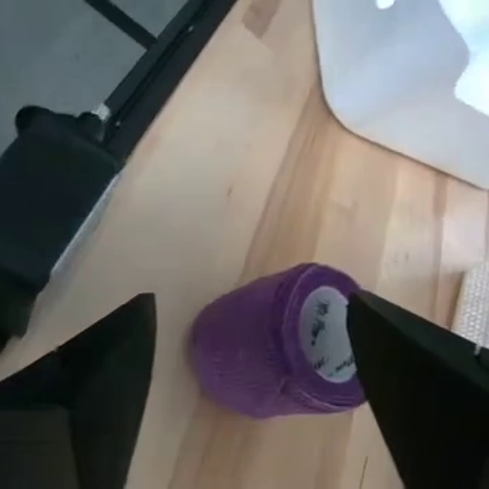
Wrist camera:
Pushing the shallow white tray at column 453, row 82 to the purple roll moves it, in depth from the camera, closer
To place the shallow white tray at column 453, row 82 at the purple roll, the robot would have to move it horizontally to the left in the image.
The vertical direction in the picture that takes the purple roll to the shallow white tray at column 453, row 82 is up.
